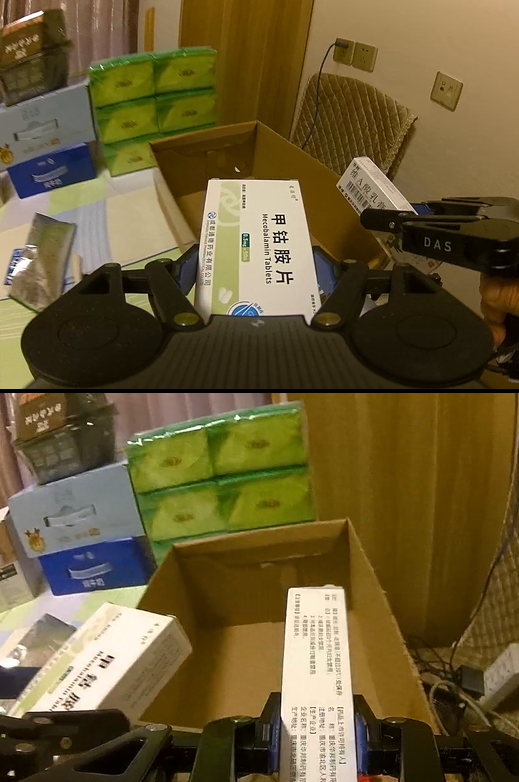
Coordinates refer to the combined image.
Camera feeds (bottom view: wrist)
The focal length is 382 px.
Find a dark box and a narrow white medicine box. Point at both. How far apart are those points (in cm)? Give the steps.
Dark box: at (63, 423), depth ≈ 43.4 cm
Narrow white medicine box: at (317, 683), depth ≈ 12.6 cm
Offset in the image plane ≈ 49.6 cm
Depth offset = 43.4 − 12.6 = 30.8 cm
Distance = √(offset in the image plane² + depth offset²) = √(49.6² + 30.8²) = 58.4 cm
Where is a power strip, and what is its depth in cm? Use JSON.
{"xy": [505, 672], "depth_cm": 64.3}
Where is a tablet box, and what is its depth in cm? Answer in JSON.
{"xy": [114, 663], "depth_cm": 17.0}
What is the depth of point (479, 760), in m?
0.07
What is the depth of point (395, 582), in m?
0.89
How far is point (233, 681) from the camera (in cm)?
40.9
